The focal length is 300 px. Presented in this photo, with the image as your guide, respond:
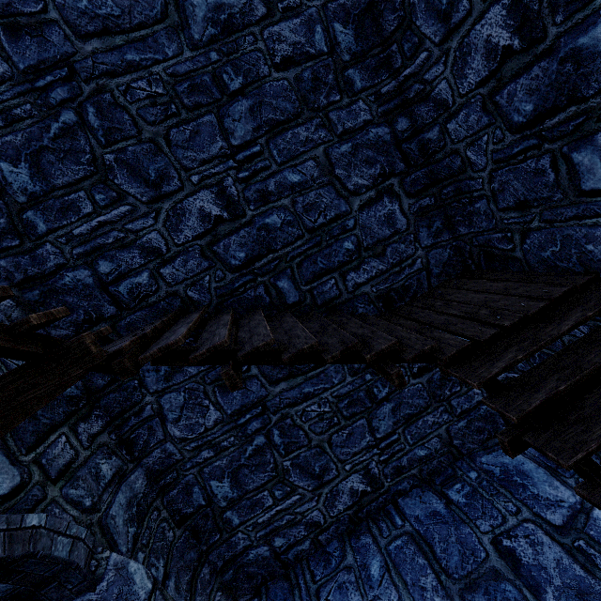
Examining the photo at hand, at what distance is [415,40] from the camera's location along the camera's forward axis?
3.87m

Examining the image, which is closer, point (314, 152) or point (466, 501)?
point (314, 152)

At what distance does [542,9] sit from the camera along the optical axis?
2.60 meters

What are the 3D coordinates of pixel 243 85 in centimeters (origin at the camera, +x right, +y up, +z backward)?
(-77, 289, -405)

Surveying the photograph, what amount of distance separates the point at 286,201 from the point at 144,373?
3.18 m

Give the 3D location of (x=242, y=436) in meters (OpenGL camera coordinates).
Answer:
(-0.89, -2.10, -4.65)

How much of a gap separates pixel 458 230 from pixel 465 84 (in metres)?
1.94

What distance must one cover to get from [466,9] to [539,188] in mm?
2030

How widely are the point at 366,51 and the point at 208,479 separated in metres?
6.74

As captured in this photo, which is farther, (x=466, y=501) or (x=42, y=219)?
(x=466, y=501)

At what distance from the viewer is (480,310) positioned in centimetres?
346

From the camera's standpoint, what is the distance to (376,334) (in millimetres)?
3076

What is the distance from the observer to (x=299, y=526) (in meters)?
5.03

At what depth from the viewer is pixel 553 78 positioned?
2.76 m

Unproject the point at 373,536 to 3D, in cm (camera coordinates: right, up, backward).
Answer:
(120, -390, -496)

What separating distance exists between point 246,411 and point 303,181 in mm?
3550

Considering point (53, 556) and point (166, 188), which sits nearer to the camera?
point (53, 556)

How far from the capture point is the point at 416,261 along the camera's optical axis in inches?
191

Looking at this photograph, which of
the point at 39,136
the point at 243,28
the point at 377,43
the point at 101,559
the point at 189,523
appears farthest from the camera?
the point at 189,523

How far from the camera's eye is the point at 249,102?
4.09 m

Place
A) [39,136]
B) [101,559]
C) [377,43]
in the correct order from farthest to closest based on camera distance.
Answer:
[377,43] > [39,136] > [101,559]

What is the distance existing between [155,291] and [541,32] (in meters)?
4.95

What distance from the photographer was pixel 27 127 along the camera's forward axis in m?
3.65
